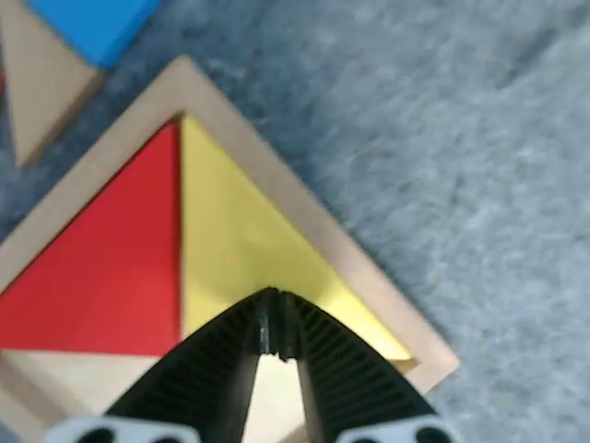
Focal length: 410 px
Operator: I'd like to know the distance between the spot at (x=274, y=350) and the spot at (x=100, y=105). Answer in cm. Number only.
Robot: 7.9
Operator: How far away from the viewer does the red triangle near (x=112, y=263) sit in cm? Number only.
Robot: 11.8
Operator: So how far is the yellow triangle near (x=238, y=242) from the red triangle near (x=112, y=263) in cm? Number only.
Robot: 3.7
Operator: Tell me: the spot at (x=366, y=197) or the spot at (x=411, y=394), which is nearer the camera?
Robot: spot at (x=411, y=394)
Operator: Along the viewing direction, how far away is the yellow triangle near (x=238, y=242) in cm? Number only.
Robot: 11.4
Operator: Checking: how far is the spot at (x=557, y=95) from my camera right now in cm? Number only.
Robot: 10.6
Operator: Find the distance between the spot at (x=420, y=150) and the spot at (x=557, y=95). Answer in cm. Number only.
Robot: 3.6
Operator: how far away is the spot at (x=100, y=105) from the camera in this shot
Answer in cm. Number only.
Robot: 10.8
